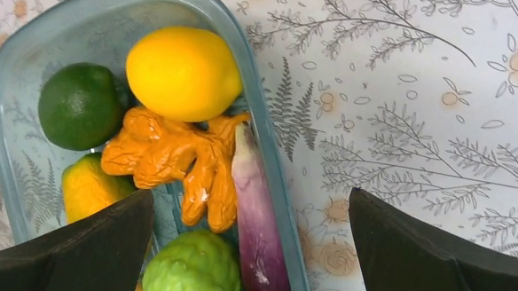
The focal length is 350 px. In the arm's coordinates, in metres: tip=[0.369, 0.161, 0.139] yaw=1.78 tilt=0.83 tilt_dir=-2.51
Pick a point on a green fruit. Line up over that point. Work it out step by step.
Green fruit: pixel (192, 280)
Spot straight below the gripper: (287, 176)
Offset right in the picture ≈ -0.065 m
Offset up in the picture ≈ -0.076 m
Picture right, in the arm's axes = (cos(yaw), sin(yaw)) = (cos(1.78), sin(1.78)) = (-0.208, 0.978)
Picture up, in the arm's axes = (-sin(yaw), cos(yaw)) = (-0.978, -0.208)
Move = offset right * picture right + offset up * picture up = -0.065 * (-0.208, 0.978) + (-0.076) * (-0.978, -0.208) = (0.088, -0.048) m
New position = tip + move = (0.369, 0.161) + (0.088, -0.048) = (0.457, 0.113) m
Distance to move = sqrt(0.088^2 + (-0.048)^2) = 0.100 m
Already lined up (within 0.02 m)? 0.100 >= 0.02, so no
